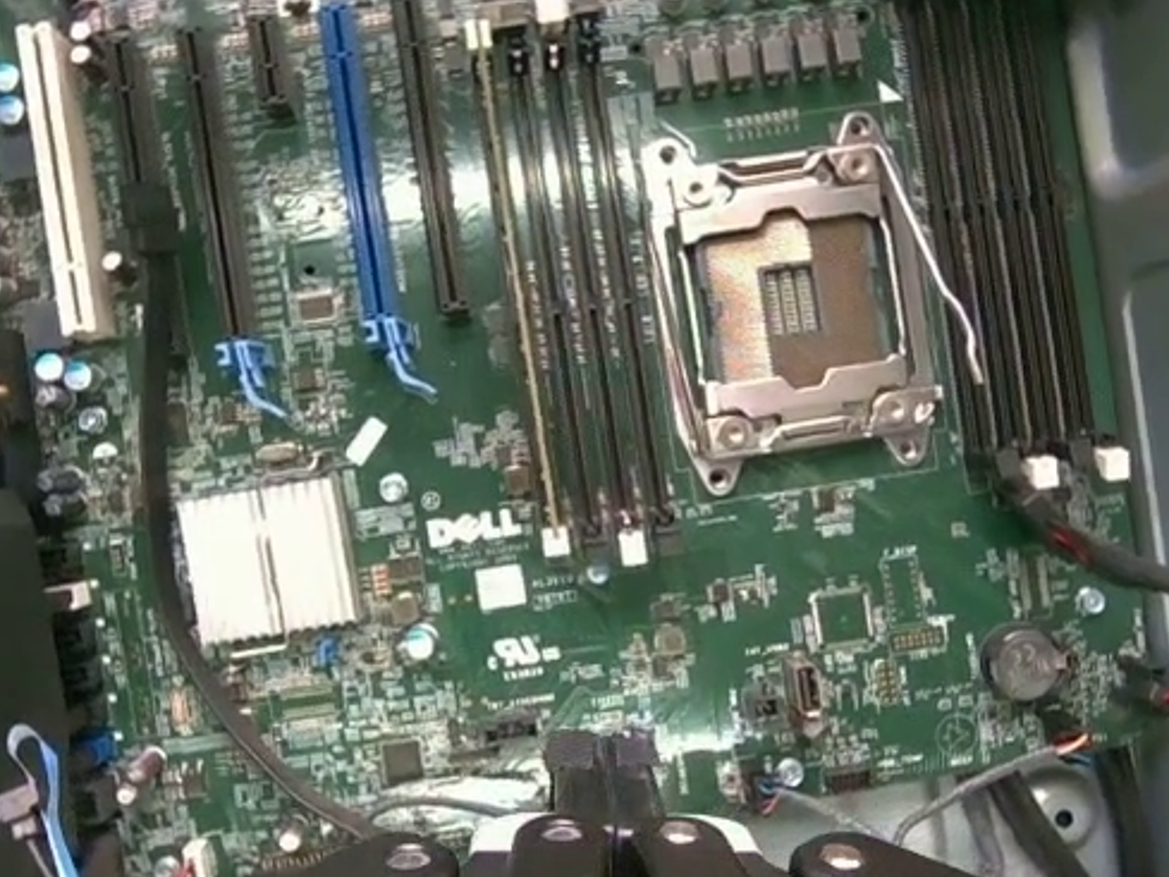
The CPU socket at (x=790, y=259) is how far from the camera?

26.9 cm

how wide the heatsink at (x=271, y=548) is?

4.6 cm

depth from camera for the heatsink at (x=271, y=548)

26.2 cm

